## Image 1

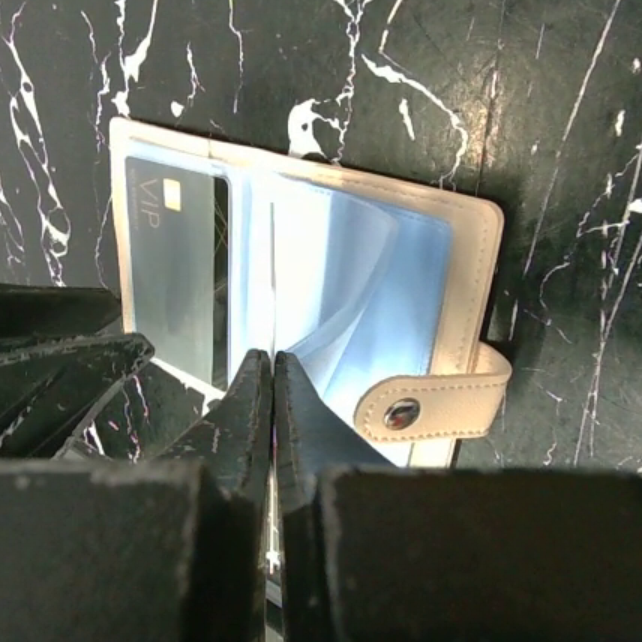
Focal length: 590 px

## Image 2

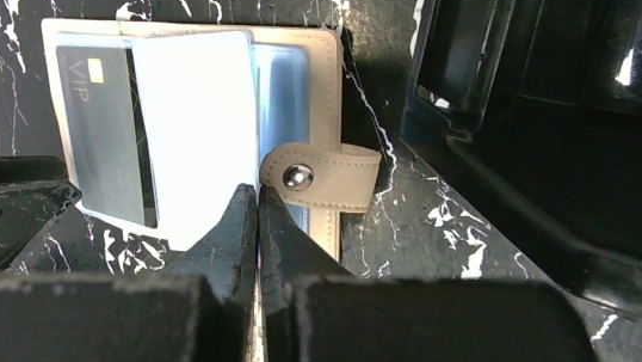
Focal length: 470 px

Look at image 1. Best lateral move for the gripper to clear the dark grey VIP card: right.
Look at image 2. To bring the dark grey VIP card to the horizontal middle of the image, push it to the right.
